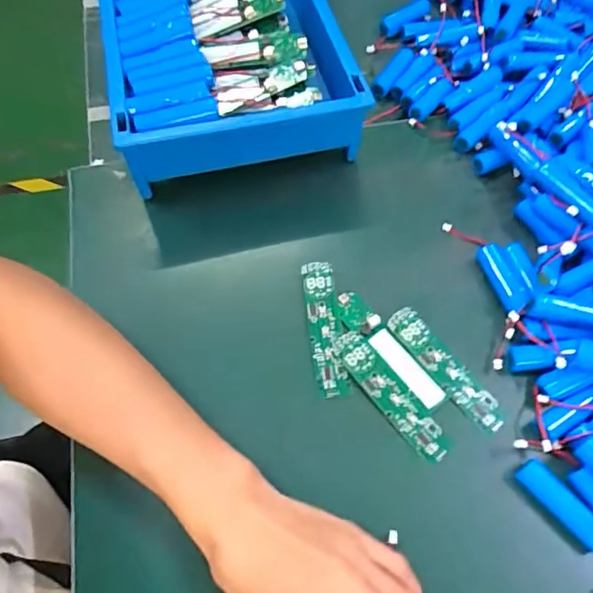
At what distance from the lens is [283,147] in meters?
0.459

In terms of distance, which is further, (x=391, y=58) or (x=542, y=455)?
(x=391, y=58)

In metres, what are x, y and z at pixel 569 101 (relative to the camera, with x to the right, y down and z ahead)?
(0.271, -0.194, 0.510)

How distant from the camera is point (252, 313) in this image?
0.437 m

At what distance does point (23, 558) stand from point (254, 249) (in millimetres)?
299

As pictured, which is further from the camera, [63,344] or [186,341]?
[186,341]

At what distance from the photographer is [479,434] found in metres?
0.388

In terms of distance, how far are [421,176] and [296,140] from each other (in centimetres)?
13.2

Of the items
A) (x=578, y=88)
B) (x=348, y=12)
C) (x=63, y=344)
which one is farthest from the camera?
(x=348, y=12)

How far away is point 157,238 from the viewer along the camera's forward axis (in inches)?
18.80

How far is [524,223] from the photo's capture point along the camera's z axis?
1.540ft

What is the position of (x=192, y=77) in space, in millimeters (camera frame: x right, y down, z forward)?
(-86, -181, 427)

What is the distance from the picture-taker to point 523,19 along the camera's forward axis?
0.581m

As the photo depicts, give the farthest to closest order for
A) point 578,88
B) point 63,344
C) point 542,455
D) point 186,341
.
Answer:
point 578,88
point 186,341
point 542,455
point 63,344

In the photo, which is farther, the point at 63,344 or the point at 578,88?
the point at 578,88

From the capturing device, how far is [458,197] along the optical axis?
493 mm

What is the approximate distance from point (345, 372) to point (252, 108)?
0.751 ft

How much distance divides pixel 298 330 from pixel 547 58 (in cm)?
39.8

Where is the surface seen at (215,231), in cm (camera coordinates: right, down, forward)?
(-7.4, -5.9, 47.3)

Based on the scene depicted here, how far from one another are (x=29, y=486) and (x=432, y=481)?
34.4 centimetres

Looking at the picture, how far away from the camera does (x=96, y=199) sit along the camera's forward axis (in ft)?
1.618

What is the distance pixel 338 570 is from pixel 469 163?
38.4 centimetres

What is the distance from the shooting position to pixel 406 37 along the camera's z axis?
588mm
